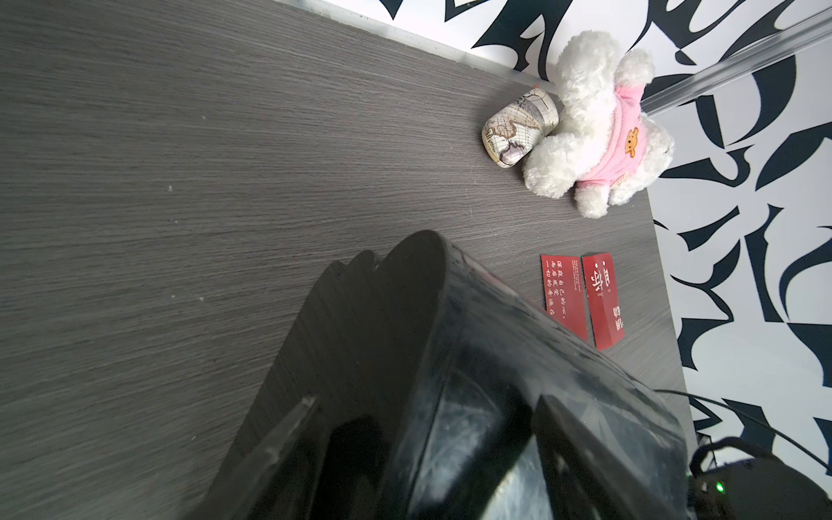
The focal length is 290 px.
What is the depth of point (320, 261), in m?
0.246
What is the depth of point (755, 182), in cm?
58.2
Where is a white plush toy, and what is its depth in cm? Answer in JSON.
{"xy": [608, 150], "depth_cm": 41.6}
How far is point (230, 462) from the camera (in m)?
0.133
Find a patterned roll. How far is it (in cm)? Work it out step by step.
Position in the image: (515, 128)
Endpoints: (503, 108), (536, 144)
Apparent span = √((536 − 503)² + (144 − 108)²) = 49 px
True span ≈ 6.1 cm
Depth = focal length × true span / apparent span = 290 × 6.1 / 49 = 36.1 cm
